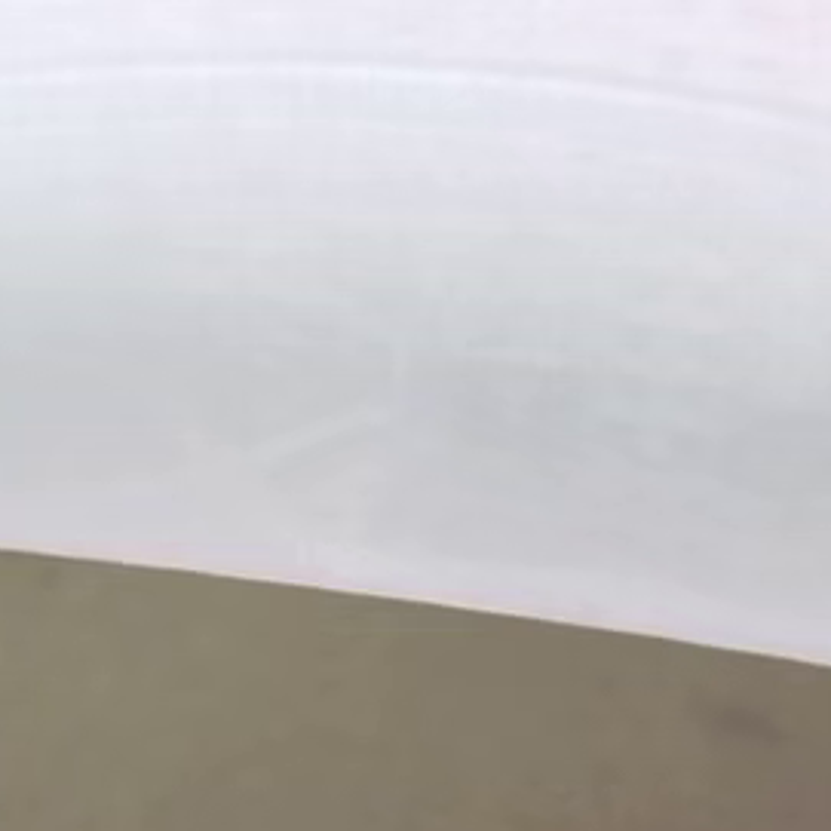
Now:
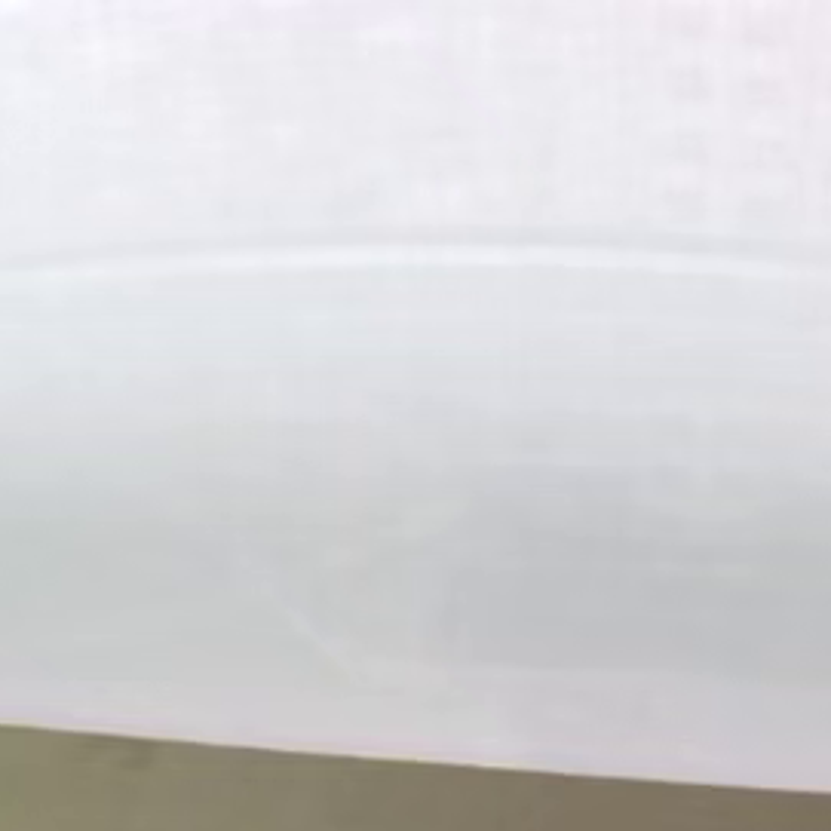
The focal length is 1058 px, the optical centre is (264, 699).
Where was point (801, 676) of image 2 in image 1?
[758, 549]
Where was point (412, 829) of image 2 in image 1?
[338, 671]
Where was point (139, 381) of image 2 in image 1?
[83, 187]
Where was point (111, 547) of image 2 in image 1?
[42, 362]
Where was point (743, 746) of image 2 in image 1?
[691, 619]
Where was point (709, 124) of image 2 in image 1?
out of view
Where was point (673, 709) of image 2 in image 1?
[620, 572]
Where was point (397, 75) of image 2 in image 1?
out of view
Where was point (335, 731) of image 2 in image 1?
[264, 570]
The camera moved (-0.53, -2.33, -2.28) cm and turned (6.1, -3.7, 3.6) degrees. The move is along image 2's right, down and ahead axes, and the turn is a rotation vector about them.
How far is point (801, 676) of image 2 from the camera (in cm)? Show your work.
In image 1: (758, 549)
Lens distortion: too large to triangulate
Depth ≈ 41.8 cm
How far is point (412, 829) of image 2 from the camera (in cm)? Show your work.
In image 1: (338, 671)
Lens distortion: small
With the camera's turn undone = (338, 671) rotated by (-6.1, 3.7, -3.6) degrees = (409, 777)
Shift in y = 777 − 829 = -52 px
Pixels from centre = 777 − 699 = 78 px
Depth = (focal length × move down − pixels from centre × move ahead) / shift = (1058 × (-2.33) − 78 × (-2.28)) / (-52) = (-2465.14 − (-177.84)) / (-52) = -2287.3 / (-52) = 44.0 cm
